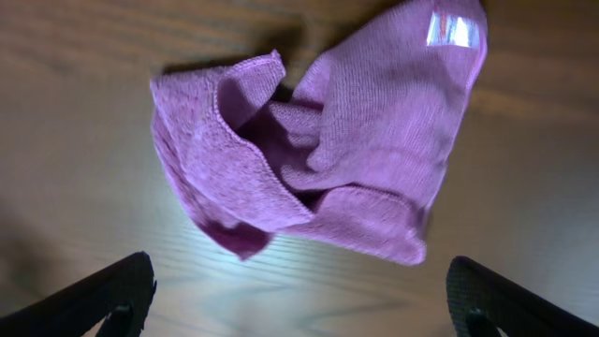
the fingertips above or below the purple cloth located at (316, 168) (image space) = below
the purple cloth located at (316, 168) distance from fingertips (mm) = 123
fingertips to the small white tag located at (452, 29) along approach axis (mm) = 129
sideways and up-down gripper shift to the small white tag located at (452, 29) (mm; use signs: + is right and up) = 93, 71
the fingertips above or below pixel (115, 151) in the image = below
